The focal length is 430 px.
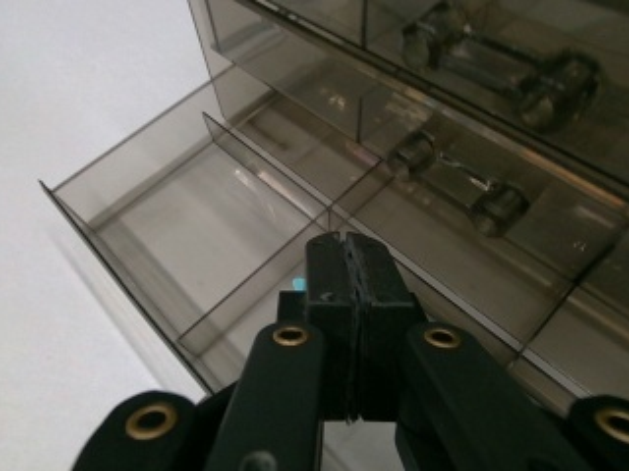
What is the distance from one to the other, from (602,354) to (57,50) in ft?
0.971

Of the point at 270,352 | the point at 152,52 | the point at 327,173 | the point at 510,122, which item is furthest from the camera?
the point at 152,52

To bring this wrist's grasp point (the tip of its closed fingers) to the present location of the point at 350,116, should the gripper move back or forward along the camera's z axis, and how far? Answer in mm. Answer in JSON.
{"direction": "forward", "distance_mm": 19}

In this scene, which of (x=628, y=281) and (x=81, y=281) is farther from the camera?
(x=81, y=281)

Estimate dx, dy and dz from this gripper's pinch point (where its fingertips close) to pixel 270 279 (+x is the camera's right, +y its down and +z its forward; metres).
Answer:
(-0.021, 0.010, 0.043)

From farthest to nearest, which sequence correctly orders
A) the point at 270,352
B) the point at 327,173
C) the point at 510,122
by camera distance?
the point at 327,173
the point at 510,122
the point at 270,352

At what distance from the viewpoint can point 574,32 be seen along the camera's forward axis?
0.072 m

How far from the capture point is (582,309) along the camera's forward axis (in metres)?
0.142

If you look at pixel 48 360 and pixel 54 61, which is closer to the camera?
pixel 48 360

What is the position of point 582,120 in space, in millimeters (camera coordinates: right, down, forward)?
(49, -21, 80)

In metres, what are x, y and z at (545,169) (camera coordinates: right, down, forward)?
(0.049, -0.014, 0.092)

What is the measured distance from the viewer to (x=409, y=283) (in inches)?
5.93

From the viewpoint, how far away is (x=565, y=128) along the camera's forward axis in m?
0.083

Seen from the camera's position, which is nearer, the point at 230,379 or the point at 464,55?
the point at 464,55

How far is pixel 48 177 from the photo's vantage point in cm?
18.7

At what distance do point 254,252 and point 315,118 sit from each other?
0.073 metres

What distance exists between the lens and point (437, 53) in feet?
0.280

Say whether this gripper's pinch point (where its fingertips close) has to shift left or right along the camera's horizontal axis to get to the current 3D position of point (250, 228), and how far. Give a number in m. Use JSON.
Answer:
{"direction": "left", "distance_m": 0.030}

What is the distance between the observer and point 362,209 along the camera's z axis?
0.553ft

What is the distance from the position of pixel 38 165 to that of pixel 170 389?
0.128 m

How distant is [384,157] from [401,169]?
20 millimetres

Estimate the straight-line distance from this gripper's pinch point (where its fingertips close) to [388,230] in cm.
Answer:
5.6

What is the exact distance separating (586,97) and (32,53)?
279mm

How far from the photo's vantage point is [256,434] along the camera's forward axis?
0.163ft

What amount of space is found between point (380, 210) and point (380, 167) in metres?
0.022

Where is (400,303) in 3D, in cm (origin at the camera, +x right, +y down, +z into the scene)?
(1.5, 1.2, 7.6)

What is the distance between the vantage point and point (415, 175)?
112mm
